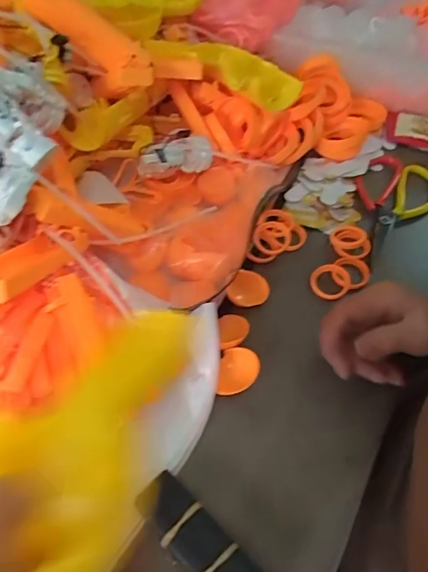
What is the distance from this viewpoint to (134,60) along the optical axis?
372mm

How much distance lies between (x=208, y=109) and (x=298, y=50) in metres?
0.16

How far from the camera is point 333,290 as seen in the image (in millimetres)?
427

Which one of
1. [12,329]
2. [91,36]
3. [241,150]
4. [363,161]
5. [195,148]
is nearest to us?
[12,329]

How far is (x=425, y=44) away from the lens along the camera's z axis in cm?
54.7

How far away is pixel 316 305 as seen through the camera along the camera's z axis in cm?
41.0

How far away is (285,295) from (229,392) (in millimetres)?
111

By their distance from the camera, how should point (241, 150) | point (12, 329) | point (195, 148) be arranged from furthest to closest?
point (241, 150)
point (195, 148)
point (12, 329)

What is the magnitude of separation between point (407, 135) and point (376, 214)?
133 mm

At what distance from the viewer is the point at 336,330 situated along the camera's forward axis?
0.34 metres

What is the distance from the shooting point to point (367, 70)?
539mm

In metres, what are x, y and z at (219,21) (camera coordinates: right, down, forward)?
(0.006, -0.307, 0.513)

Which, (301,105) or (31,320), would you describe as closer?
(31,320)

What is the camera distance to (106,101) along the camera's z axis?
0.46 metres

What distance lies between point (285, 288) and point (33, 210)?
22.8 cm

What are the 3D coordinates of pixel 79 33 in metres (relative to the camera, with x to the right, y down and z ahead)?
(-0.115, -0.216, 0.378)

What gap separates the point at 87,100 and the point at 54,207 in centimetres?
18.6

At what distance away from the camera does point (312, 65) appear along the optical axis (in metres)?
0.53

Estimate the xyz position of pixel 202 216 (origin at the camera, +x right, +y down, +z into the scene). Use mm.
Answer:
(-11, -67, 432)

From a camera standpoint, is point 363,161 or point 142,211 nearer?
point 142,211

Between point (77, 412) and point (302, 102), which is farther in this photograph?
point (302, 102)

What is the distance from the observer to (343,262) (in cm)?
44.0
